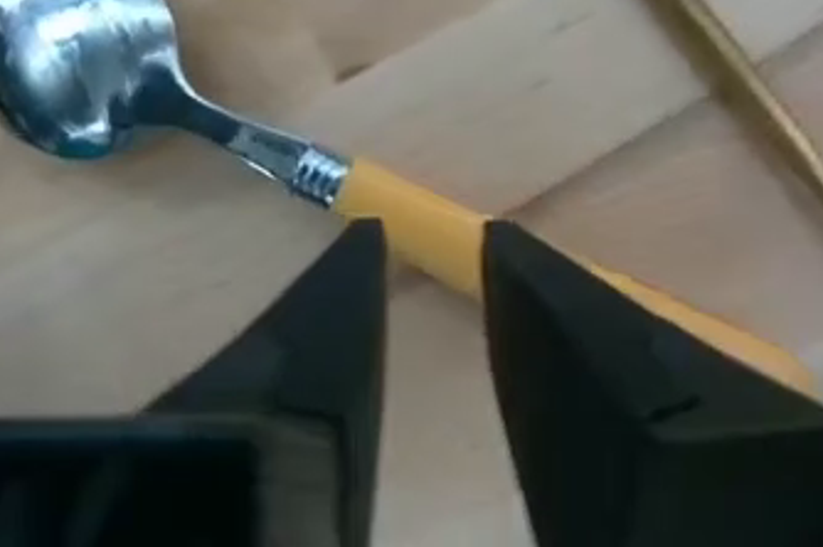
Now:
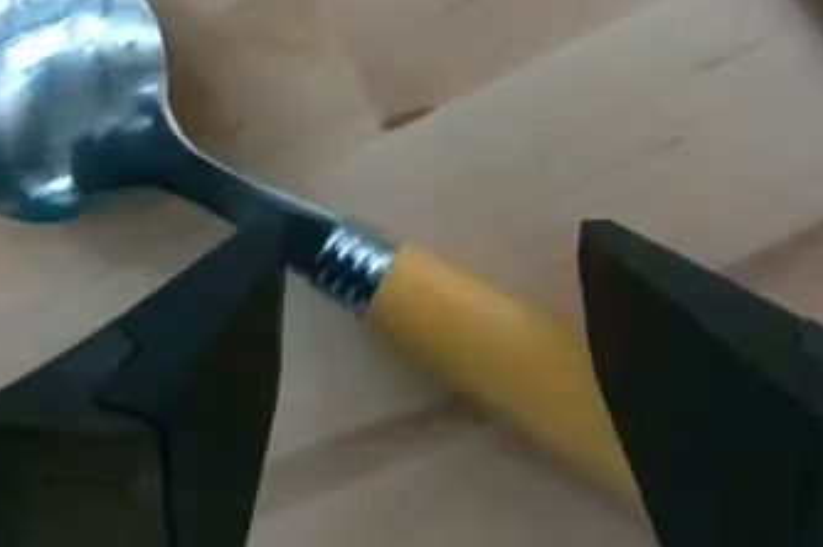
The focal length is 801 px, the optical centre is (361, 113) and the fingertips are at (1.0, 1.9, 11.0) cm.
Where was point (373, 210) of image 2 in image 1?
[332, 137]
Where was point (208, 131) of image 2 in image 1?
[209, 86]
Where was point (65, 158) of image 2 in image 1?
[101, 108]
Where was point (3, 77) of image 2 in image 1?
[37, 48]
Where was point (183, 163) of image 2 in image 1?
[193, 109]
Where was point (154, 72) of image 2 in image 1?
[165, 41]
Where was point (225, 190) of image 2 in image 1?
[226, 128]
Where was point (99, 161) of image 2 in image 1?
[128, 109]
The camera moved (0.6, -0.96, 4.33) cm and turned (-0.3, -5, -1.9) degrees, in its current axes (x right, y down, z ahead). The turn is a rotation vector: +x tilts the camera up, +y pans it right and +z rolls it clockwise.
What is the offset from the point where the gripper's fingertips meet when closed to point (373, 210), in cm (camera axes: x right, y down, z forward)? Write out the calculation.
In image 1: (332, 137)
Lens distortion: small
Without the rotation = (332, 137) rotated by (0.3, 5, 1.9) degrees = (401, 133)
Shift in y = 133 - 210 = -77 px
Pixels from centre = 133 - 113 = 20 px
Depth = (focal length × move down - pixels from centre × move ahead) / shift = (801 × (-0.96) - 20 × 4.33) / (-77) = (-768.96 - 86.6) / (-77) = -855.56 / (-77) = 11.1 cm
Right of the camera = (x - centre x) × depth / focal length = (373 - 361) × 11.1 / 801 = 0.2 cm
Down from the camera = (y - centre y) × depth / focal length = (210 - 113) × 11.1 / 801 = 1.3 cm
From the fingertips = (right, down, depth) - fingertips = (0.2, 1.3, 11.1) - (1.0, 1.9, 11.0) = (-0.8, -0.6, 0.1) cm
Between the fingers? yes
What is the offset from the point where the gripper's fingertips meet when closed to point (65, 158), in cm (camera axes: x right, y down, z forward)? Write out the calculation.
In image 1: (101, 108)
Lens distortion: small
Without the rotation = (101, 108) rotated by (0.3, 5, 1.9) degrees = (177, 97)
Shift in x = 177 - 65 = 112 px
Pixels from centre = 177 - 361 = -184 px
Depth = (focal length × move right - pixels from centre × move ahead) / shift = (801 × 0.6 - (-184) × 4.33) / 112 = (480.6 - (-796.72)) / 112 = 1277.32 / 112 = 11.4 cm
Right of the camera = (x - centre x) × depth / focal length = (65 - 361) × 11.4 / 801 = -4.2 cm
Down from the camera = (y - centre y) × depth / focal length = (158 - 113) × 11.4 / 801 = 0.6 cm
From the fingertips = (right, down, depth) - fingertips = (-4.2, 0.6, 11.4) - (1.0, 1.9, 11.0) = (-5.2, -1.3, 0.4) cm
Between the fingers? no
